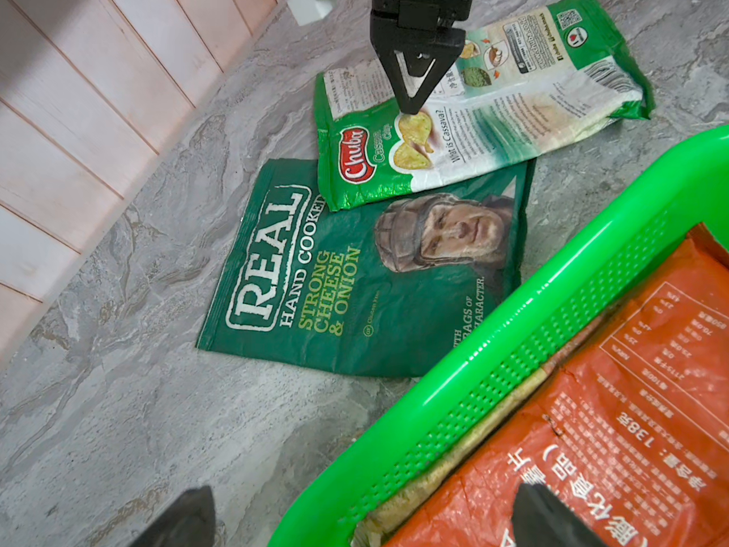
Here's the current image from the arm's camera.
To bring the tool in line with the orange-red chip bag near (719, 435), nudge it right.
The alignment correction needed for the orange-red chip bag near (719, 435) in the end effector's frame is 174 millimetres right and 58 millimetres down.
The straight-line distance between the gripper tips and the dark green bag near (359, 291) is 216 millimetres.
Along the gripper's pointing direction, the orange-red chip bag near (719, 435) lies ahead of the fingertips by 72 millimetres.
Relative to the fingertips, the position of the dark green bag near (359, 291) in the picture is higher.
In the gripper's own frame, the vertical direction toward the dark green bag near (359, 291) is down.
